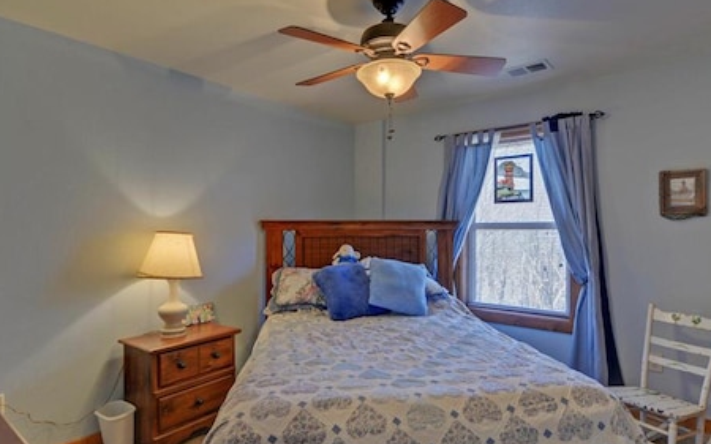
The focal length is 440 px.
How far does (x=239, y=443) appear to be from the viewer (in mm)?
1430

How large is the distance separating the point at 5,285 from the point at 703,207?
14.0ft

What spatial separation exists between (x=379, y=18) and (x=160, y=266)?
1974 mm

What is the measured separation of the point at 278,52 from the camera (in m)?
2.92

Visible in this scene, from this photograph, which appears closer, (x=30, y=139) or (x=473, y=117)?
(x=30, y=139)

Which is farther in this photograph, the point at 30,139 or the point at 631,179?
the point at 631,179

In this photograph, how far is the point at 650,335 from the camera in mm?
2759

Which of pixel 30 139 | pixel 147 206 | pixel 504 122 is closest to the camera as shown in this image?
pixel 30 139

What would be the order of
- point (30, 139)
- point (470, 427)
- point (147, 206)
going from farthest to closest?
point (147, 206) > point (30, 139) > point (470, 427)

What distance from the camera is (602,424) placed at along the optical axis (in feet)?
5.28

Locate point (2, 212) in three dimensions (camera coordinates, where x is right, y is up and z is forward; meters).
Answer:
(-1.93, 0.05, 2.44)

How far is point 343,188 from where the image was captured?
466 centimetres

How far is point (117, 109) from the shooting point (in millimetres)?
2925

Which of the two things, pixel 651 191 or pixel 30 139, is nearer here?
pixel 30 139

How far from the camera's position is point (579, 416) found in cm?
160

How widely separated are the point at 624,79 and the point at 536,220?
118 centimetres

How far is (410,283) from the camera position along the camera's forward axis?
3.13 meters

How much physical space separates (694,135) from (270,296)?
327 centimetres

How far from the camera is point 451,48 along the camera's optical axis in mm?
2814

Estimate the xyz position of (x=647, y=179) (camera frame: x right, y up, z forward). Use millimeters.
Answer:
(2063, 296, 3131)

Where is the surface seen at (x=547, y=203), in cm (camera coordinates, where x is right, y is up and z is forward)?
(157, 15, 361)

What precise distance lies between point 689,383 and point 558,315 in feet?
3.01

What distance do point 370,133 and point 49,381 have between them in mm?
3420
